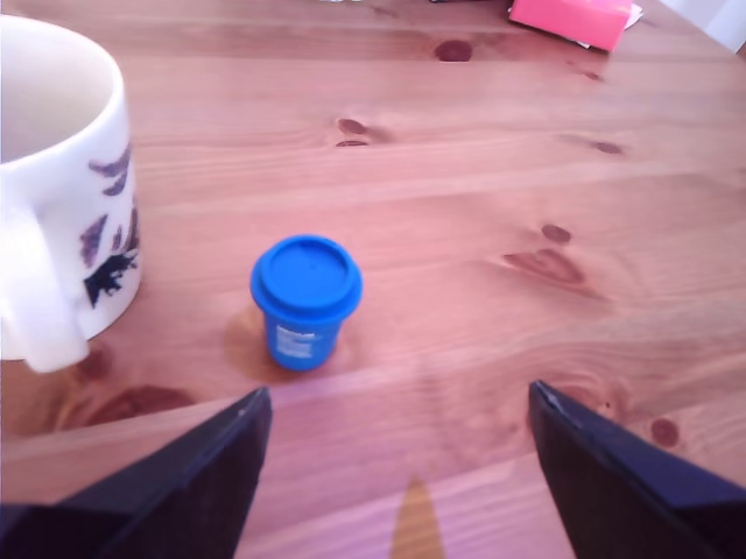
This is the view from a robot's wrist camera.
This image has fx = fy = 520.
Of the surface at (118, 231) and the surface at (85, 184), the surface at (118, 231) is lower.
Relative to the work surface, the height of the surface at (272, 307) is 4 cm.
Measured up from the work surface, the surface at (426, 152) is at 0 cm.
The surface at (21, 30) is 8 cm above the work surface.
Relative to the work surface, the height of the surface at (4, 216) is 7 cm.
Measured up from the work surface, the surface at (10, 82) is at 6 cm.
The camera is 17 cm above the work surface.
